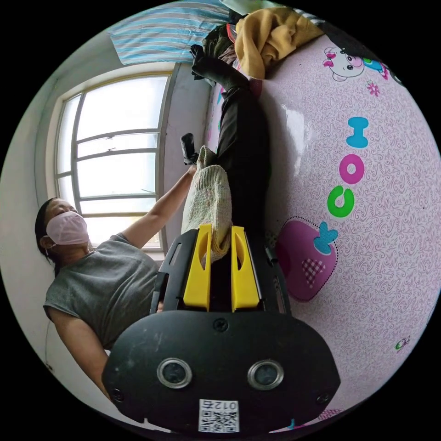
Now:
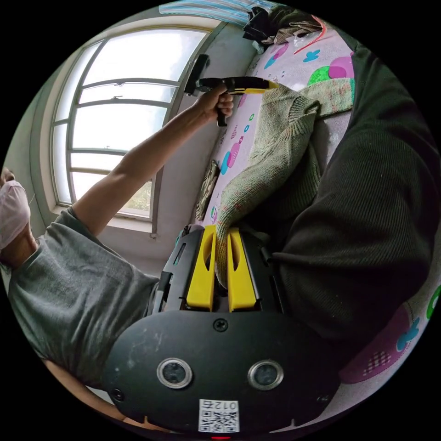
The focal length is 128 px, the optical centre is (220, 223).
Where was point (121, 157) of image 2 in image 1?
[126, 198]
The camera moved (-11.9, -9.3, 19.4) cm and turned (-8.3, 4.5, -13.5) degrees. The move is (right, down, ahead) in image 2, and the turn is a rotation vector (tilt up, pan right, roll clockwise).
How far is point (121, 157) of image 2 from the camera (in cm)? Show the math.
In image 1: (126, 198)
Lens distortion: too large to triangulate
Depth by eye ≈ 134.6 cm
